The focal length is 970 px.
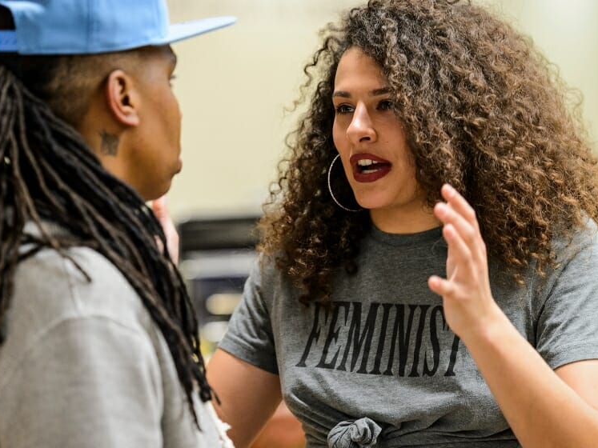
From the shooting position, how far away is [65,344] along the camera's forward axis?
913 mm

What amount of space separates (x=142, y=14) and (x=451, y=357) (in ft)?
2.42

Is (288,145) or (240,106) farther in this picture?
(240,106)

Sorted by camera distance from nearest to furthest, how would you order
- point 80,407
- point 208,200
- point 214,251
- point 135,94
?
point 80,407
point 135,94
point 214,251
point 208,200

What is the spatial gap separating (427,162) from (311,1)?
2.85 m

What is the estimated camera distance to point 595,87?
5741 millimetres

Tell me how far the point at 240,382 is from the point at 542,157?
656mm

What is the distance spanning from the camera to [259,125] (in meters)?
4.12

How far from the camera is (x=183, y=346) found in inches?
41.0

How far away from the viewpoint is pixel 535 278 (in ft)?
4.93

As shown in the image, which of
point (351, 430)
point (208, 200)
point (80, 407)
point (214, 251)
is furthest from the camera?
point (208, 200)

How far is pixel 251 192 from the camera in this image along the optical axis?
4.12m

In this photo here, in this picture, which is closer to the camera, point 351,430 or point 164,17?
point 164,17

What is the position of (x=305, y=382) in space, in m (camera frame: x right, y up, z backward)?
(0.01, -0.26, -1.59)

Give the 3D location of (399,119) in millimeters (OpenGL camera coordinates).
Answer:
(164, 172, -1584)

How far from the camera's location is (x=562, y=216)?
156 cm

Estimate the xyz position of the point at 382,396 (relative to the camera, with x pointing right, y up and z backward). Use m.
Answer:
(0.13, -0.27, -1.53)

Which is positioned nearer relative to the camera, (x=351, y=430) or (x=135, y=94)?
(x=135, y=94)

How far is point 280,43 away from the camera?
416 centimetres

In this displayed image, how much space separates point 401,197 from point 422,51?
9.6 inches

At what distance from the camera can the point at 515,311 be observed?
1494mm

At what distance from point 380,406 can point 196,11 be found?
2615mm

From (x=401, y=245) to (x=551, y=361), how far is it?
34cm
